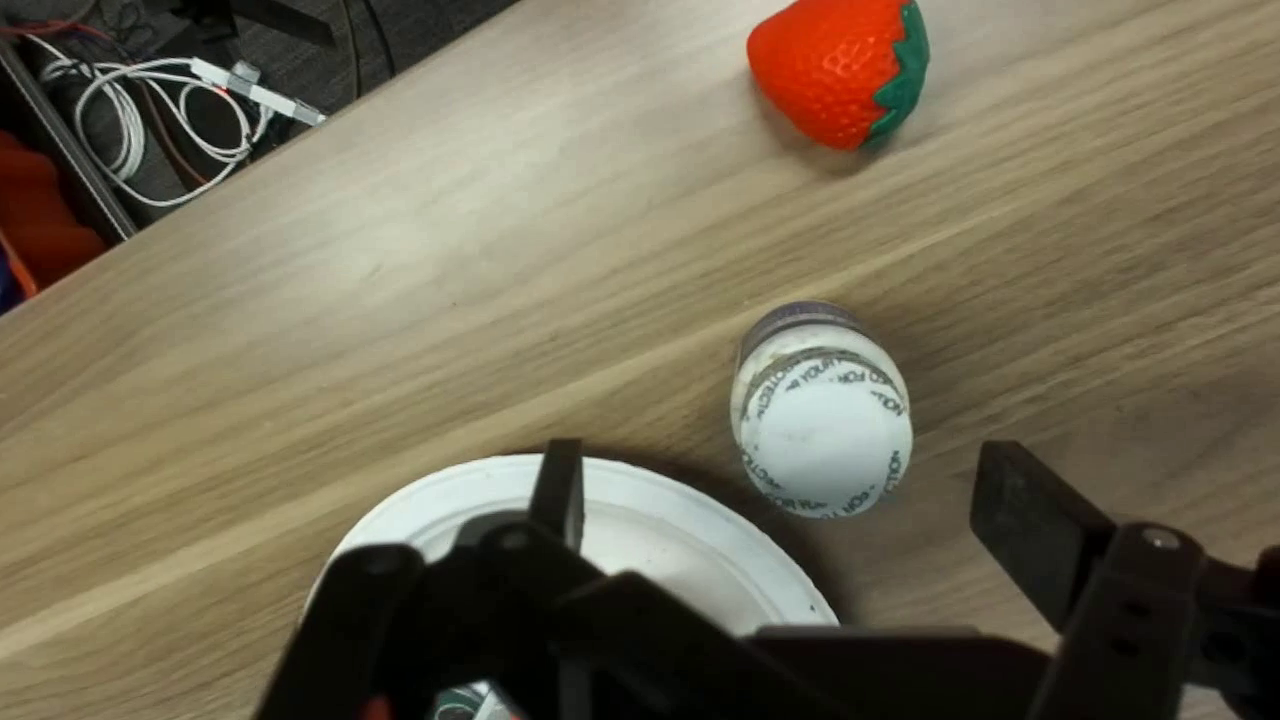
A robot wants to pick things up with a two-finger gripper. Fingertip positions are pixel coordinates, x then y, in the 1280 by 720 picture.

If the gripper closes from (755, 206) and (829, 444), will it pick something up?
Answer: No

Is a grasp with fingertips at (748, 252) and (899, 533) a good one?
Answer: Yes

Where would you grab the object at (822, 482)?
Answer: [[701, 427], [943, 368]]

